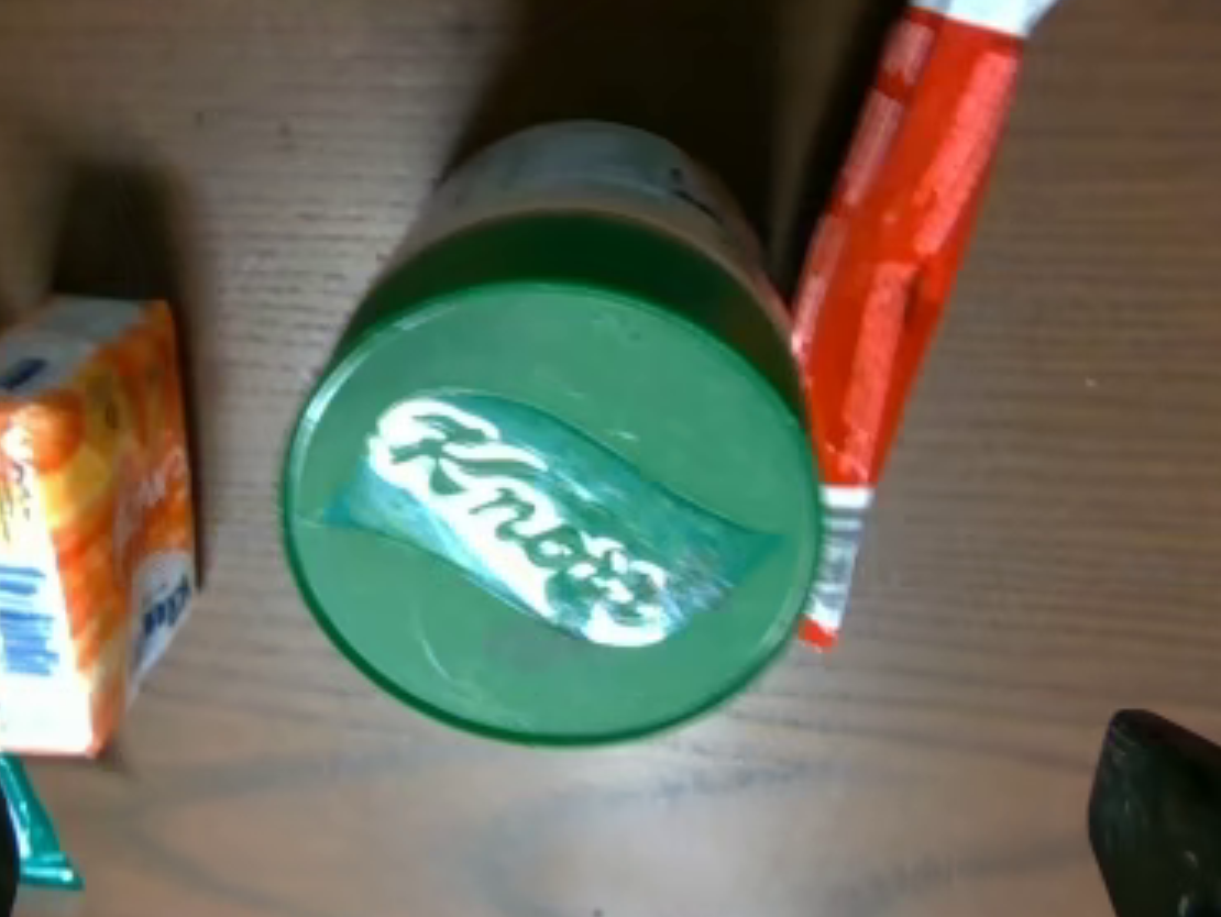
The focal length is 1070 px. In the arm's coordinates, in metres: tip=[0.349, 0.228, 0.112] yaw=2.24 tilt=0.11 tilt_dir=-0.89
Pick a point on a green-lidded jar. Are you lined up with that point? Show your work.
Green-lidded jar: pixel (552, 486)
Where the gripper would land: (561, 592)
Offset right in the image ~ -0.001 m
Offset up in the image ~ 0.013 m
Image right, in the arm's axes = (cos(yaw), sin(yaw)) = (cos(2.24), sin(2.24)) = (-0.620, 0.784)
Image up, in the arm's axes = (-sin(yaw), cos(yaw)) = (-0.784, -0.620)
Move = offset right * image right + offset up * image up = -0.001 * (-0.620, 0.784) + 0.013 * (-0.784, -0.620) = (-0.010, -0.009) m
Goal = tip + move = (0.349, 0.228) + (-0.010, -0.009) = (0.339, 0.219) m
Length of the move = sqrt((-0.010)**2 + (-0.009)**2) = 0.013 m
Lined up (within 0.02 m)? 0.013 < 0.02, so yes
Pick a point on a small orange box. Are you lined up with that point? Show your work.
Small orange box: pixel (47, 420)
Where the gripper would land: (561, 592)
Offset right in the image ~ -0.086 m
Offset up in the image ~ 0.001 m
Image right, in the arm's axes = (cos(yaw), sin(yaw)) = (cos(2.24), sin(2.24)) = (-0.620, 0.784)
Image up, in the arm's axes = (-sin(yaw), cos(yaw)) = (-0.784, -0.620)
Move = offset right * image right + offset up * image up = -0.086 * (-0.620, 0.784) + 0.001 * (-0.784, -0.620) = (0.053, -0.068) m
Goal = tip + move = (0.349, 0.228) + (0.053, -0.068) = (0.402, 0.160) m
Length of the move = sqrt(0.053**2 + (-0.068)**2) = 0.086 m
Lined up (within 0.02 m)? 0.086 >= 0.02, so no
